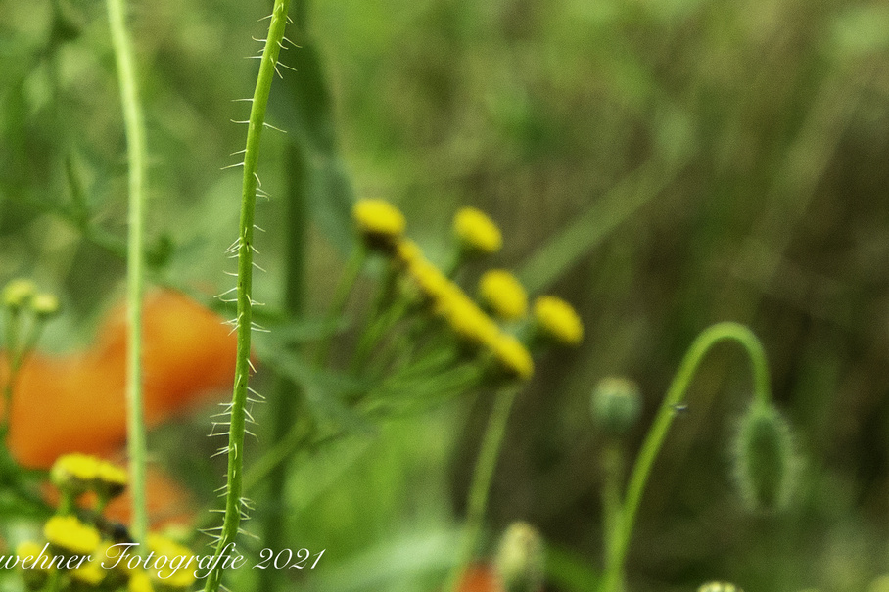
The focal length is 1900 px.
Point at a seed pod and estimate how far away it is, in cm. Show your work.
Location: (765, 458)
Edges: (761, 402), (768, 511)
Size in pixels = √((768 - 761)² + (511 - 402)²) = 109 px
Real size ≈ 1.8 cm
Distance from the camera = focal length × real size / size in pixels = 1900 × 1.8 / 109 = 31.4 cm
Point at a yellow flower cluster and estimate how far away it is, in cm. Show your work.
Location: (463, 311)
Edges: (396, 248), (531, 376)
Size in pixels = √((531 - 396)² + (376 - 248)²) = 186 px
Real size ≈ 3.4 cm
Distance from the camera = focal length × real size / size in pixels = 1900 × 3.4 / 186 = 34.7 cm
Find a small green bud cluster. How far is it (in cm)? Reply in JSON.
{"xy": [14, 324], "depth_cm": 31.8}
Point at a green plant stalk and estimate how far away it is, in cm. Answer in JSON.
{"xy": [132, 230], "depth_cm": 28.6}
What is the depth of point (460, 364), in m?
0.350
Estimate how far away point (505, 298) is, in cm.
36.9
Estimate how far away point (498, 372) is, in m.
0.341
